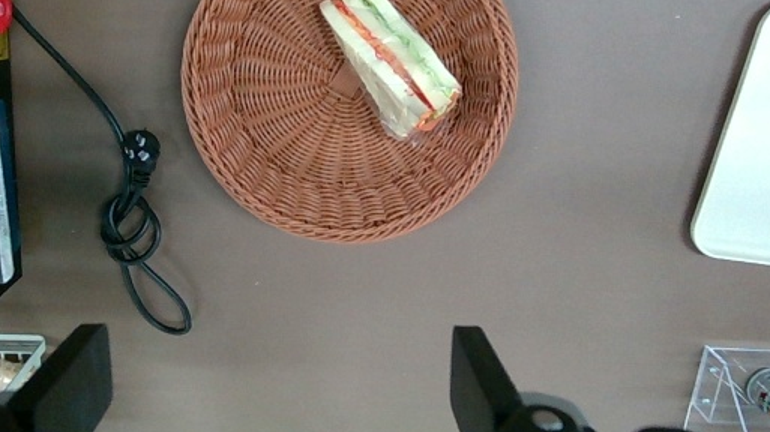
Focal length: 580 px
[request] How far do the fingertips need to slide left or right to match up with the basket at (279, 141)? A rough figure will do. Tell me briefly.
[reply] For the basket at (279, 141): 3cm to the left.
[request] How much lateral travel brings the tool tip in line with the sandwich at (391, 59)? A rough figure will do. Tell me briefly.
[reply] Close to 6cm to the right.
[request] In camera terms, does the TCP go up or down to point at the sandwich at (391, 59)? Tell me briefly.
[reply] Up, as the camera sees it.
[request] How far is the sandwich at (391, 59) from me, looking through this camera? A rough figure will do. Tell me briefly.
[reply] That's 46cm.
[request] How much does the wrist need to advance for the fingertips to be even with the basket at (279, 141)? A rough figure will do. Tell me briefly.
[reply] The basket at (279, 141): 40cm.
